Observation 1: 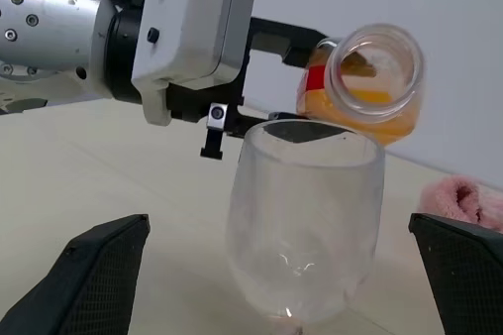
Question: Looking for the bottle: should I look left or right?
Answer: right

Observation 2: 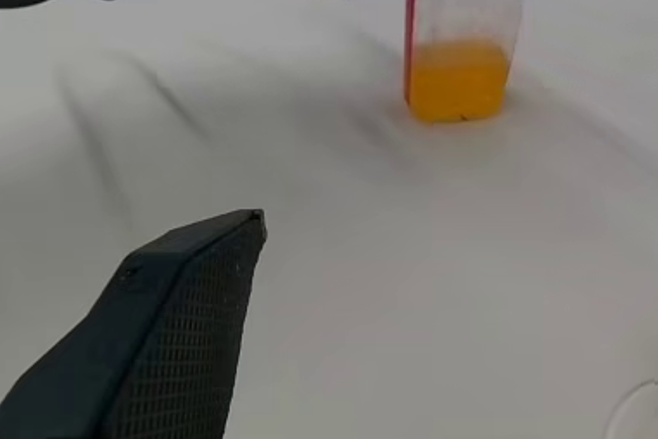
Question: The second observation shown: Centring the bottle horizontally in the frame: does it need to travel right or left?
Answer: left

